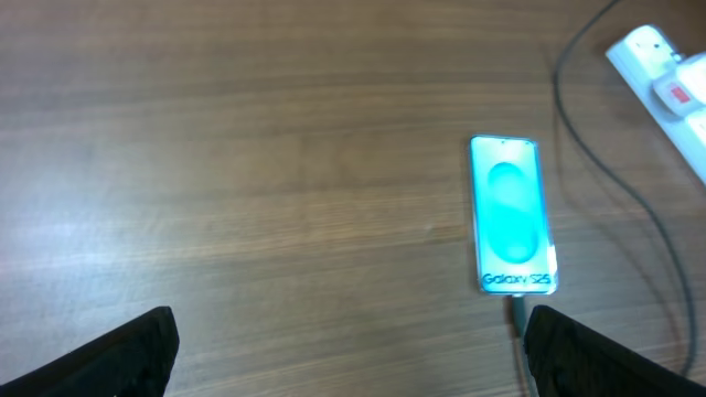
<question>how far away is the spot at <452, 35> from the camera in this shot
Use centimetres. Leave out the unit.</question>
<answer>37.8</answer>
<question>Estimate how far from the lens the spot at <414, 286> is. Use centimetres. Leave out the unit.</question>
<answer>30.2</answer>
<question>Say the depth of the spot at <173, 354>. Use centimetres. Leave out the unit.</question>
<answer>9.5</answer>
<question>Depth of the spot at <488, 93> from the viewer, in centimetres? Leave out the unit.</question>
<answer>36.7</answer>
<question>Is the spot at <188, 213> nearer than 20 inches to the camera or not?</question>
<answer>Yes.</answer>
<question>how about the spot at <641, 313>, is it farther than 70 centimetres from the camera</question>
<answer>No.</answer>
